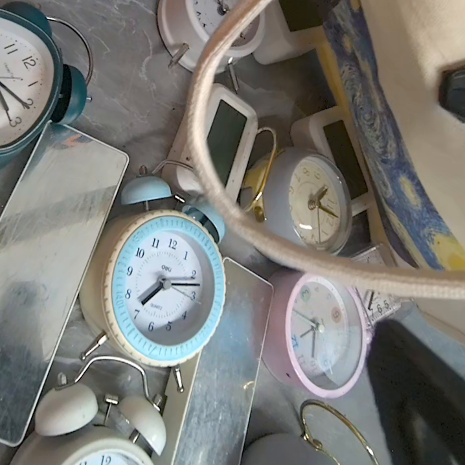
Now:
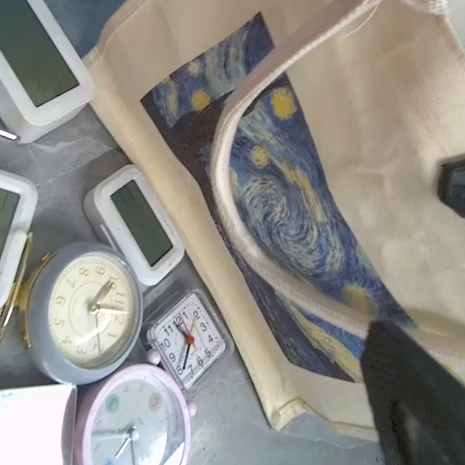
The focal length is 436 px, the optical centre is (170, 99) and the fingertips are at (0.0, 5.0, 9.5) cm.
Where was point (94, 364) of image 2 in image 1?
[310, 249]
